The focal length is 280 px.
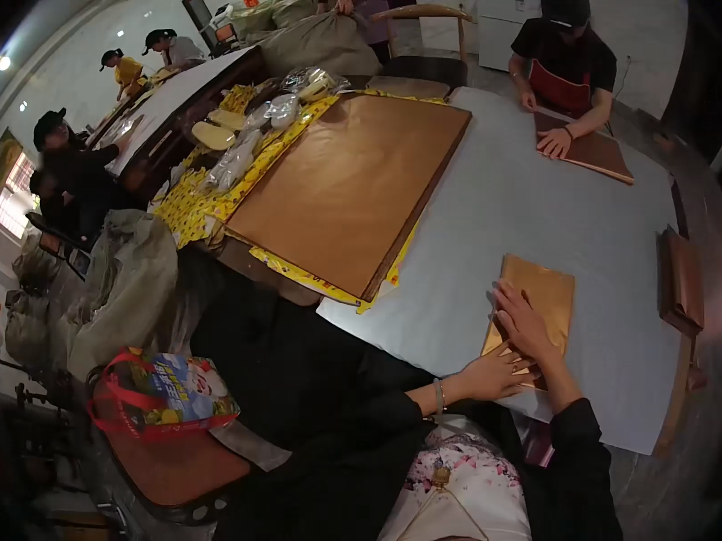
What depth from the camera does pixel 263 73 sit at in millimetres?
1159

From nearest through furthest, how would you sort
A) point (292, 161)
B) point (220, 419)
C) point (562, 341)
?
point (562, 341) < point (220, 419) < point (292, 161)

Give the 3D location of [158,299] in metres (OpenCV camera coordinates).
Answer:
(-0.577, 0.080, 0.633)

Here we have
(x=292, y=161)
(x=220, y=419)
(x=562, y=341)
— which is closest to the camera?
(x=562, y=341)

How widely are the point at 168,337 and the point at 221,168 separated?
1.869 ft

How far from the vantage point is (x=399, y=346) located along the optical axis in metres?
0.52

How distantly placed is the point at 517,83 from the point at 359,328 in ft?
3.29

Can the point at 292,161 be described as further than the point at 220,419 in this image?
Yes

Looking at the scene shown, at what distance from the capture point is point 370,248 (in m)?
0.82

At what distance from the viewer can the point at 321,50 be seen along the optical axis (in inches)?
40.64

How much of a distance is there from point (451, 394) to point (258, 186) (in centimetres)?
76.4

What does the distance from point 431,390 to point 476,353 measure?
130mm

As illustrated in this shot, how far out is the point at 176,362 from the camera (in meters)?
0.51

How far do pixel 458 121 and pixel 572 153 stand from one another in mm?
383

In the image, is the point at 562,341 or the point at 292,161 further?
the point at 292,161

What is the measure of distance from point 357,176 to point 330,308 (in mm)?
360

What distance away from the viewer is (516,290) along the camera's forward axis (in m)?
0.48

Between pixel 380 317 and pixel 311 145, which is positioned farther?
pixel 311 145

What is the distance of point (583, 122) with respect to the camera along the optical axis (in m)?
0.59

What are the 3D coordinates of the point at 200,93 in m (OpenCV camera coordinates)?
(-0.743, -0.828, 0.928)

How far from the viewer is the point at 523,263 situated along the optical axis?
0.53 meters

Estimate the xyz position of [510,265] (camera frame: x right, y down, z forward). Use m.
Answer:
(0.313, -0.011, 0.523)

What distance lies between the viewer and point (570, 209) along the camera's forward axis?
1.852 feet
